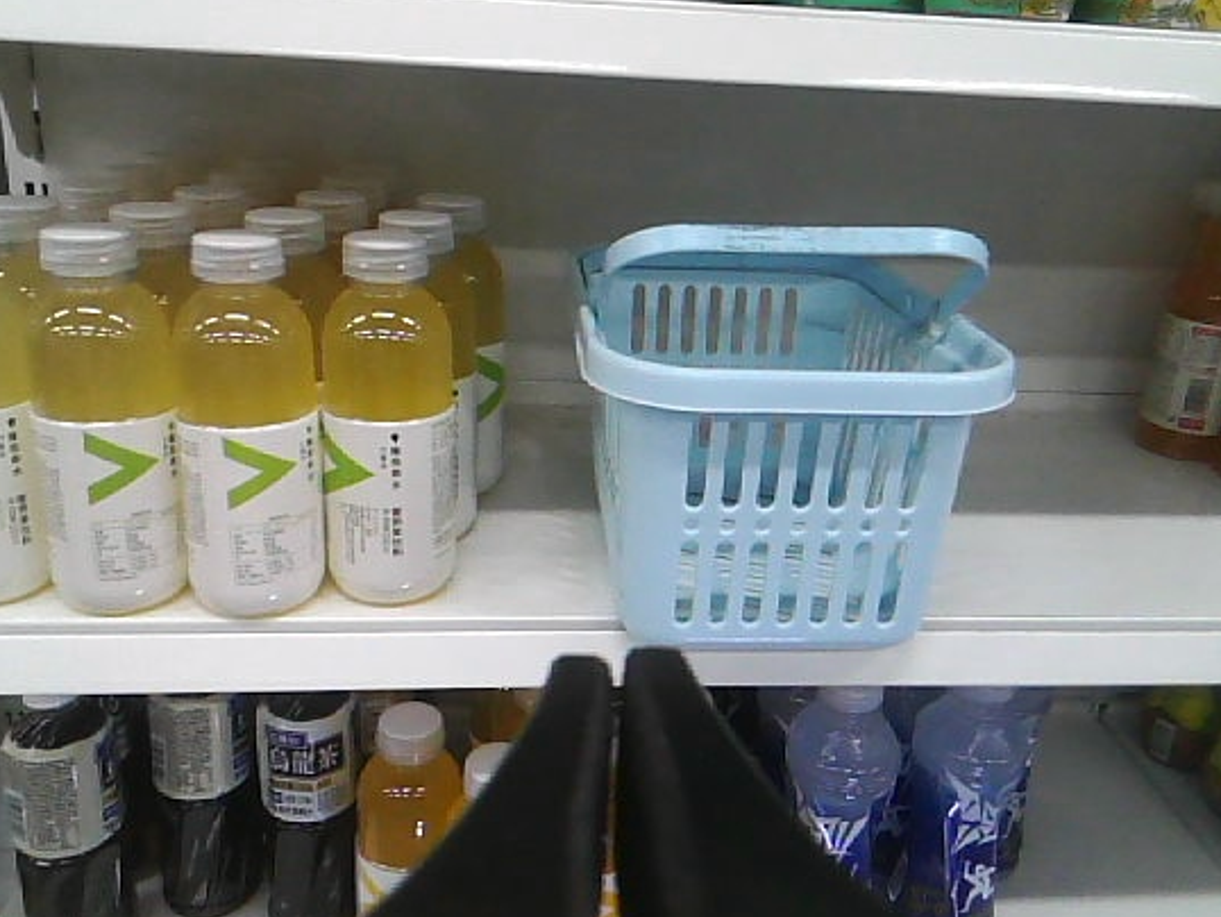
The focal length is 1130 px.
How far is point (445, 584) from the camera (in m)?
0.61
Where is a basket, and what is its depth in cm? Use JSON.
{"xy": [788, 402], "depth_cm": 47.8}
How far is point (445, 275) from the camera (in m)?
0.61
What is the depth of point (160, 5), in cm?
44.9
